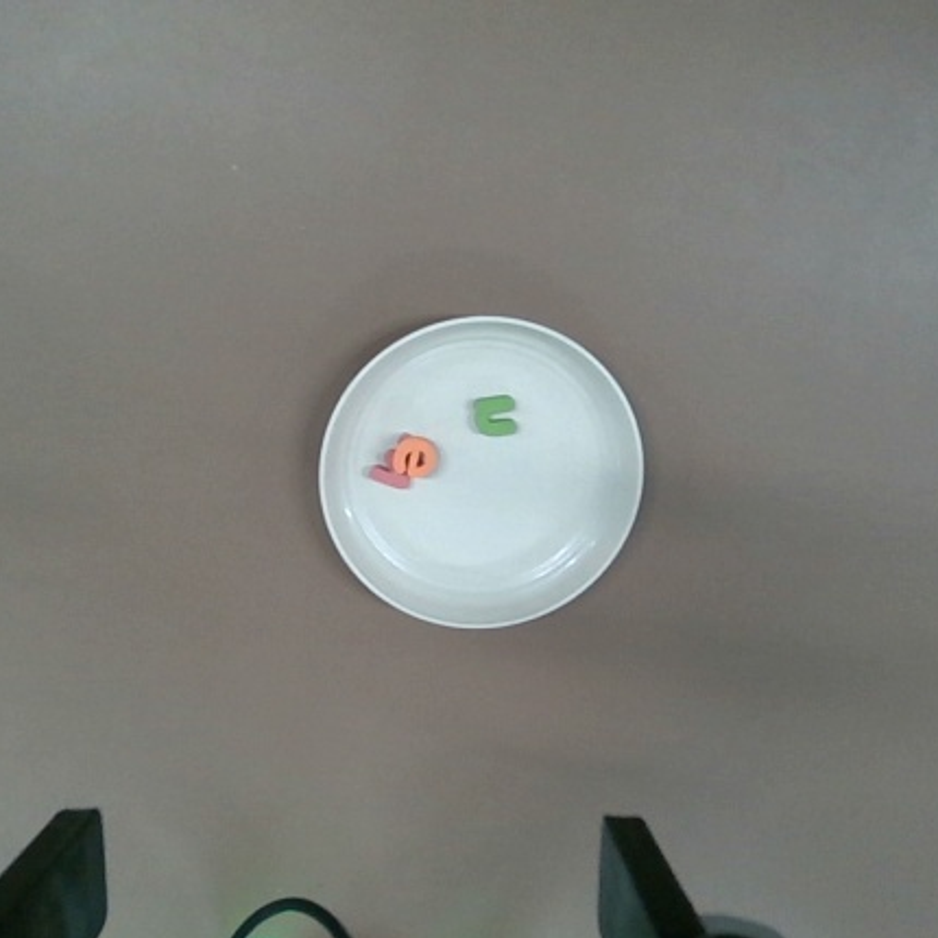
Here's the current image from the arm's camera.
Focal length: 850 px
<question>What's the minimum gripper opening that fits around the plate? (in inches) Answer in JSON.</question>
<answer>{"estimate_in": 7.8}</answer>
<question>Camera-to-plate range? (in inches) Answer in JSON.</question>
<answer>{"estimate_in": 21.8}</answer>
